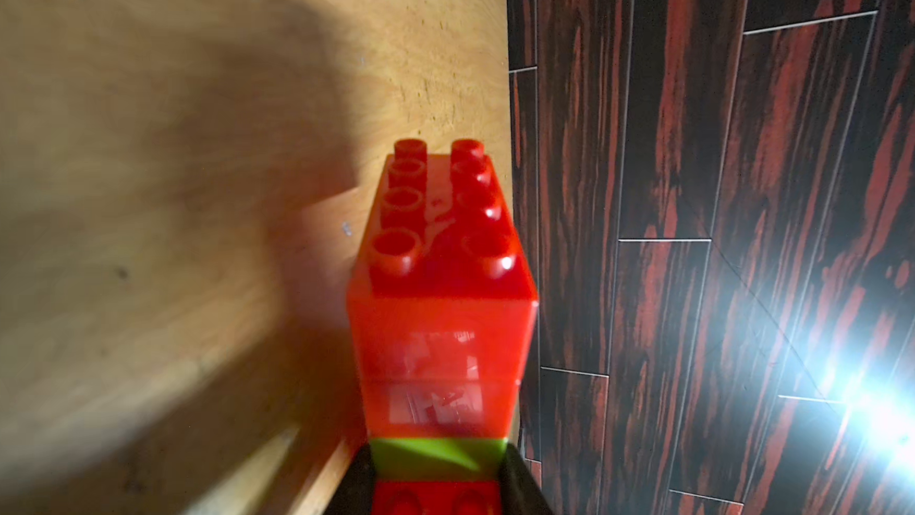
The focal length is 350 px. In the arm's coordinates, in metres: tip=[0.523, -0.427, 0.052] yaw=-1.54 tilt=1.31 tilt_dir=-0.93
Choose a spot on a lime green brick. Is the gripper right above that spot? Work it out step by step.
Lime green brick: at (405, 458)
Going straight down, the gripper lands at: (336, 445)
Offset right in the picture ~ -0.015 m (measured in the arm's xy plane; from this camera angle, the point appears right of the landing spot)
Offset up in the picture ~ 0.005 m (measured in the arm's xy plane; from this camera angle, the point appears below the landing spot)
Picture right, in the arm's axes = (cos(yaw), sin(yaw)) = (cos(-1.54), sin(-1.54)) = (0.031, -1.000)
Picture up, in the arm's axes = (-sin(yaw), cos(yaw)) = (1.000, 0.031)
Move = offset right * picture right + offset up * picture up = -0.015 * (0.031, -1.000) + 0.005 * (1.000, 0.031) = (0.005, 0.015) m
Goal = tip + move = (0.523, -0.427) + (0.005, 0.015) = (0.528, -0.412) m
Length of the move = sqrt(0.005**2 + 0.015**2) = 0.016 m
Lined up (within 0.02 m)? 0.016 < 0.02, so yes
